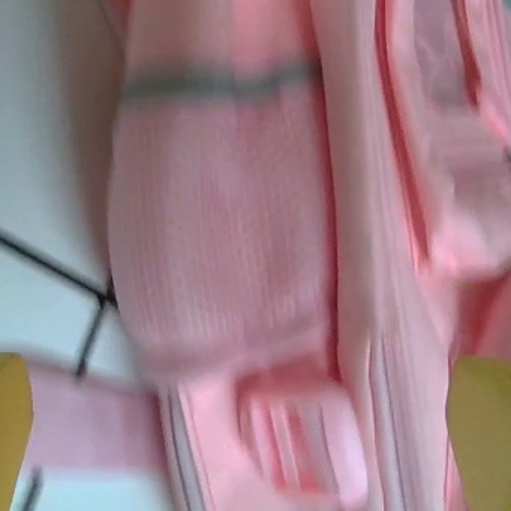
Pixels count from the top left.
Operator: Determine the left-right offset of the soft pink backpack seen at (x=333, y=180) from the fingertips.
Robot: 2.8 cm right.
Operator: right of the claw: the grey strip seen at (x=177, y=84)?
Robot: No.
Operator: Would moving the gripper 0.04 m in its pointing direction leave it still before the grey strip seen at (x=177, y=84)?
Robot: Yes.
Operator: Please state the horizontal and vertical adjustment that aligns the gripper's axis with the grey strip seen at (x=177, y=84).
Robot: 1.6 cm left, 2.2 cm up.
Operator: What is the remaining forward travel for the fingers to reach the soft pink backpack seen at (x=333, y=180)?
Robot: 8.5 cm.
